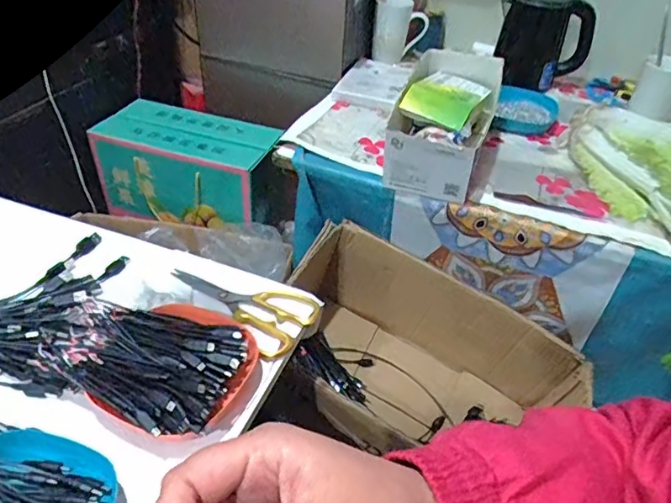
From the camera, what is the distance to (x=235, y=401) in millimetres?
495

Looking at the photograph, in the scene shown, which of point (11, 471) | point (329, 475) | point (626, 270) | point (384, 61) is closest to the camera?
point (329, 475)

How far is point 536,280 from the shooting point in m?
0.767

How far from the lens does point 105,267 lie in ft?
2.036

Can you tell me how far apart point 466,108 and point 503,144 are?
0.163 metres

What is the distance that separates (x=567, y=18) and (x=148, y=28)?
0.841 m

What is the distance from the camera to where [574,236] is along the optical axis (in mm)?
709

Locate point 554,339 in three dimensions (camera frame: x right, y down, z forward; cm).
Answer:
(32.2, 12.9, 78.6)

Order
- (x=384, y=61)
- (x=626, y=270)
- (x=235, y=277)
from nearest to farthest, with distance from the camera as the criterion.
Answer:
(x=235, y=277), (x=626, y=270), (x=384, y=61)

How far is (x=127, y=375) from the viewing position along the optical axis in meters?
0.460

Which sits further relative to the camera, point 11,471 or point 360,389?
point 360,389

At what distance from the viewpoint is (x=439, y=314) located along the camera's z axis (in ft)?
2.829

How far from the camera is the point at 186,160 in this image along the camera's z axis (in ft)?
3.033

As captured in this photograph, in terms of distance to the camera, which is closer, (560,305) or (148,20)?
(560,305)

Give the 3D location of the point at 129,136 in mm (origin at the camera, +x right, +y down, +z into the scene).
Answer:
(-364, -203, 947)

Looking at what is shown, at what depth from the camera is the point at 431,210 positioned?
0.756 meters

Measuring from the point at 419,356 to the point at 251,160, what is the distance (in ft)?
1.445

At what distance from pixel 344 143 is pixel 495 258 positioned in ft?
0.945

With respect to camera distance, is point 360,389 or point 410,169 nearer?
point 410,169

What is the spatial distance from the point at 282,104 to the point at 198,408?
0.746m

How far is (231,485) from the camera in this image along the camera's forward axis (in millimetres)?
226

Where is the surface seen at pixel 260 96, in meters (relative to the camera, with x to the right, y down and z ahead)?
(-0.149, -0.307, 1.060)

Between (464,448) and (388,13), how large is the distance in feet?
3.020
